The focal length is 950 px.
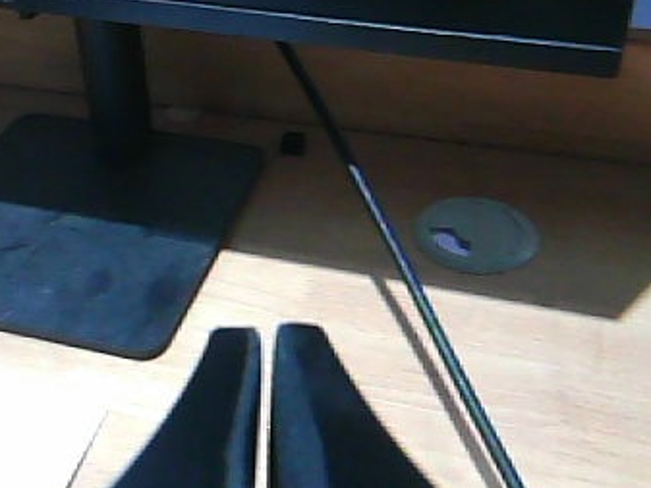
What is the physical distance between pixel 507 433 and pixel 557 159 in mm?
218

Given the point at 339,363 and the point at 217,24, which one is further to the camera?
the point at 217,24

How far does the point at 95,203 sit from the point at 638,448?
31.0cm

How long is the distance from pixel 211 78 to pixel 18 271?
19.6 centimetres

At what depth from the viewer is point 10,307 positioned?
1.581 ft

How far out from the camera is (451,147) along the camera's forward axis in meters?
0.609

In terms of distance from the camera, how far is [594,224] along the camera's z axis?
1.797 ft

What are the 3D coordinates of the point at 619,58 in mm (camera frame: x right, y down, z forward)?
(109, -70, 361)

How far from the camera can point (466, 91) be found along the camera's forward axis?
59.0 cm

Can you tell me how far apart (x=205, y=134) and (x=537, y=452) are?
0.982 ft

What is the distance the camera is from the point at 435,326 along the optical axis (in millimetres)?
407

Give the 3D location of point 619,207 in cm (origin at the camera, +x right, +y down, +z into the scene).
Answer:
(16.7, -2.2, 56.0)

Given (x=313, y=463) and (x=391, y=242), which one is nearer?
(x=313, y=463)

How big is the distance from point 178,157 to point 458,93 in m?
0.177

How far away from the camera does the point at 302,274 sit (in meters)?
0.515

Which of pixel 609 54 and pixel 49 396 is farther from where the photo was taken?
pixel 49 396

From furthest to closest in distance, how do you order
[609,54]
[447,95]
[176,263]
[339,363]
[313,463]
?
[447,95] → [176,263] → [609,54] → [339,363] → [313,463]

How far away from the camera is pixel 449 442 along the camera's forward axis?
43.4cm

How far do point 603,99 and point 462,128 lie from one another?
0.085 meters

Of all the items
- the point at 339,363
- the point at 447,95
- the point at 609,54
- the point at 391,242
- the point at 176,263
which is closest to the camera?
the point at 339,363

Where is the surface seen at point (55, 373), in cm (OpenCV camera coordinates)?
(-12.9, 6.1, 45.8)

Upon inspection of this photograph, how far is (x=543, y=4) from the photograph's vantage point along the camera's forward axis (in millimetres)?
358

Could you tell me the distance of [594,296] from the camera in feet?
1.655
